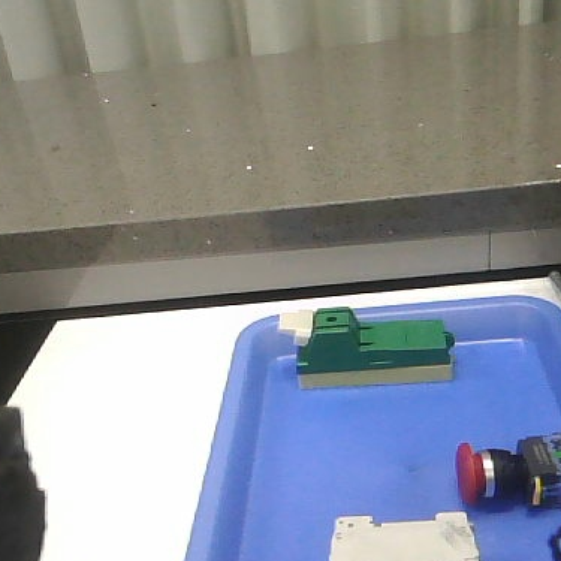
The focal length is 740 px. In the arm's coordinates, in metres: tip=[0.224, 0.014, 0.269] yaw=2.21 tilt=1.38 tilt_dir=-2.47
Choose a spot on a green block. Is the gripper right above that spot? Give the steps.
Green block: at (373, 349)
Going straight down, the gripper lands: below the picture
Gap right in the picture ≈ 0.021 m
Gap up in the picture ≈ 0.364 m
Picture right, in the arm's axes = (cos(yaw), sin(yaw)) = (cos(2.21), sin(2.21)) = (-0.597, 0.803)
Picture up, in the arm's axes = (-sin(yaw), cos(yaw)) = (-0.803, -0.597)
Move = gap right * picture right + gap up * picture up = 0.021 * (-0.597, 0.803) + 0.364 * (-0.803, -0.597) = (-0.305, -0.200) m
Target = tip + move = (0.224, 0.014) + (-0.305, -0.200) = (-0.081, -0.186) m
Distance to move = sqrt((-0.305)^2 + (-0.200)^2) = 0.365 m
Lined up (within 0.02 m)? 0.365 >= 0.02, so no
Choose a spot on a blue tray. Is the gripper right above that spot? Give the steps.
Blue tray: at (284, 468)
Going straight down, the gripper lands: below the picture
Gap right in the picture ≈ -0.046 m
Gap up in the picture ≈ 0.280 m
Picture right, in the arm's axes = (cos(yaw), sin(yaw)) = (cos(2.21), sin(2.21)) = (-0.597, 0.803)
Picture up, in the arm's axes = (-sin(yaw), cos(yaw)) = (-0.803, -0.597)
Move = gap right * picture right + gap up * picture up = -0.046 * (-0.597, 0.803) + 0.280 * (-0.803, -0.597) = (-0.197, -0.204) m
Target = tip + move = (0.224, 0.014) + (-0.197, -0.204) = (0.027, -0.190) m
Distance to move = sqrt((-0.197)^2 + (-0.204)^2) = 0.284 m
Lined up (within 0.02 m)? 0.284 >= 0.02, so no
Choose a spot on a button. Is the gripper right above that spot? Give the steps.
Button: at (515, 468)
Going straight down, the gripper lands: below the picture
Gap right in the picture ≈ 0.094 m
Gap up in the picture ≈ 0.233 m
Picture right, in the arm's axes = (cos(yaw), sin(yaw)) = (cos(2.21), sin(2.21)) = (-0.597, 0.803)
Picture up, in the arm's axes = (-sin(yaw), cos(yaw)) = (-0.803, -0.597)
Move = gap right * picture right + gap up * picture up = 0.094 * (-0.597, 0.803) + 0.233 * (-0.803, -0.597) = (-0.243, -0.064) m
Target = tip + move = (0.224, 0.014) + (-0.243, -0.064) = (-0.019, -0.050) m
Distance to move = sqrt((-0.243)^2 + (-0.064)^2) = 0.251 m
Lined up (within 0.02 m)? 0.251 >= 0.02, so no
